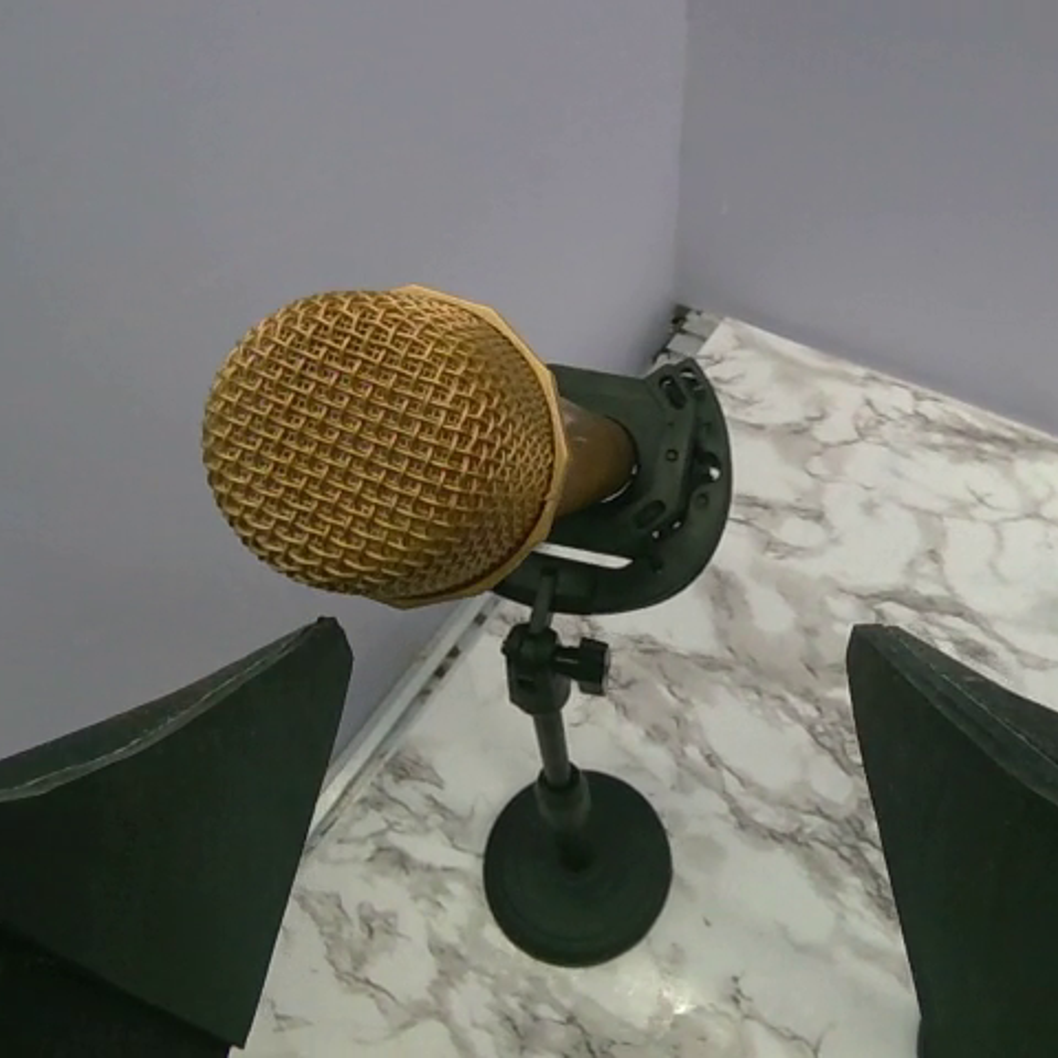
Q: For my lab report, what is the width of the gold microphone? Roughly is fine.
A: 5cm
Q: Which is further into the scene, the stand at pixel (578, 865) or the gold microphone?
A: the stand
